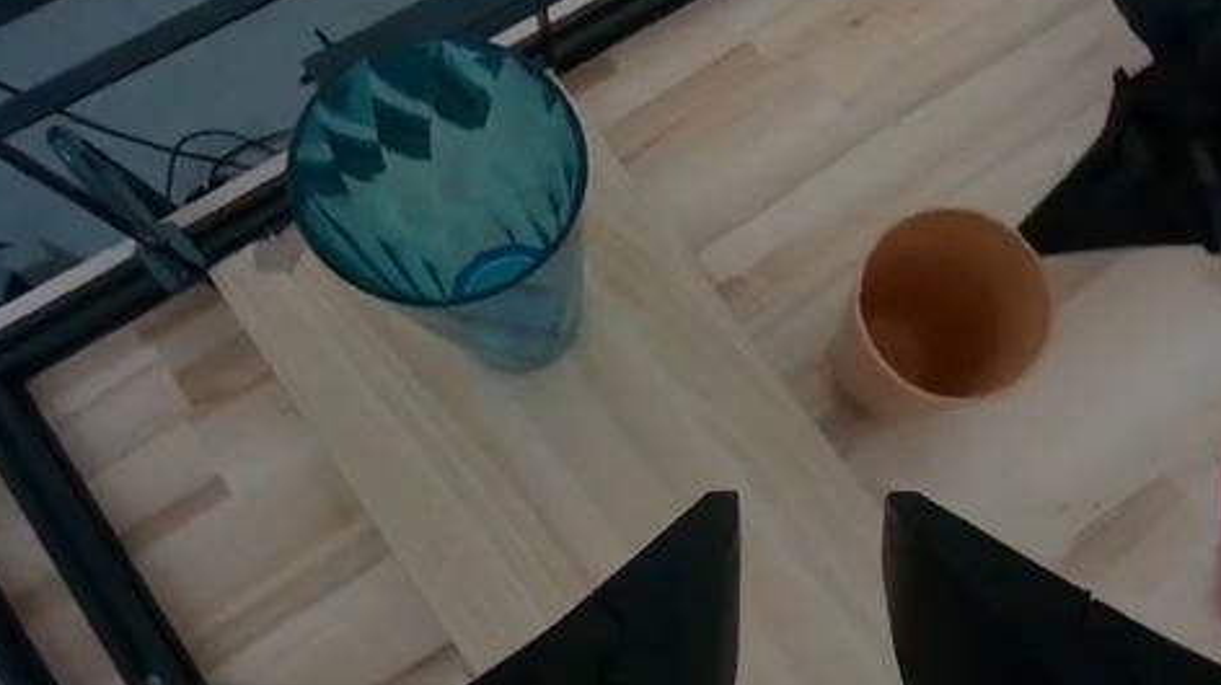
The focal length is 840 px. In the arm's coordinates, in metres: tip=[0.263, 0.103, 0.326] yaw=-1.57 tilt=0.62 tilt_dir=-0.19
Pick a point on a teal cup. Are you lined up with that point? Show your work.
Teal cup: pixel (443, 192)
Where the gripper would land, going straight down: (675, 596)
Gap right in the picture ≈ -0.104 m
Gap up in the picture ≈ 0.156 m
Picture right, in the arm's axes = (cos(yaw), sin(yaw)) = (cos(-1.57), sin(-1.57)) = (0.001, -1.000)
Picture up, in the arm's axes = (-sin(yaw), cos(yaw)) = (1.000, 0.001)
Move = gap right × picture right + gap up × picture up = -0.104 × (0.001, -1.000) + 0.156 × (1.000, 0.001) = (0.156, 0.104) m
Target = tip + move = (0.263, 0.103) + (0.156, 0.104) = (0.419, 0.207) m
Length of the move = √(0.156² + 0.104²) = 0.187 m
Lined up (within 0.02 m)? 0.187 ≥ 0.02, so no
